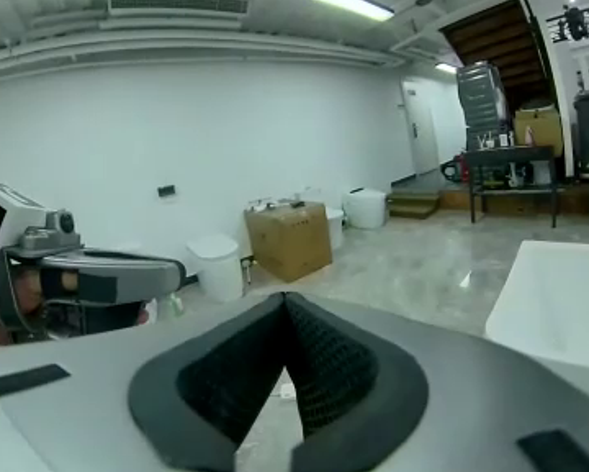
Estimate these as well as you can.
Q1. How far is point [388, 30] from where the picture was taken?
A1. 280.0 centimetres

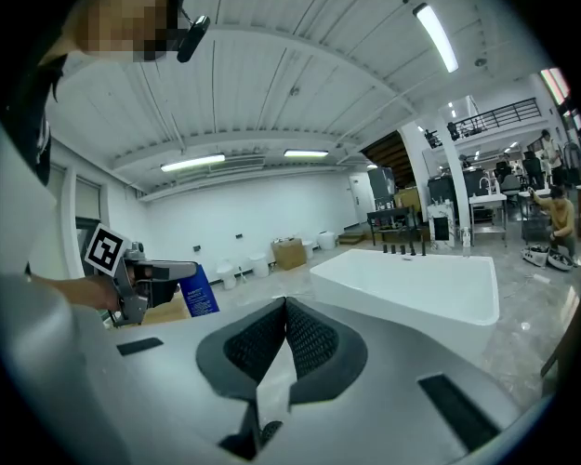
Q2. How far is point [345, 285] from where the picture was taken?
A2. 99.2 centimetres

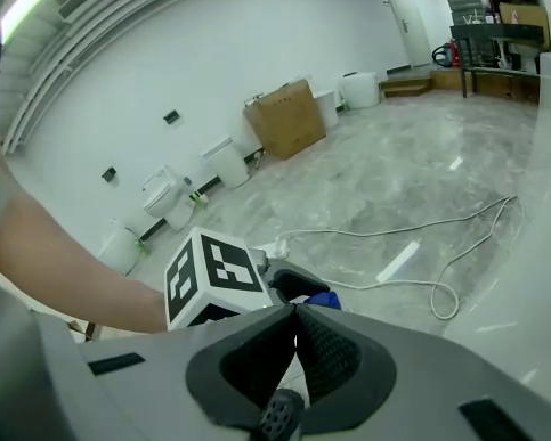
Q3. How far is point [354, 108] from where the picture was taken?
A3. 217.7 centimetres

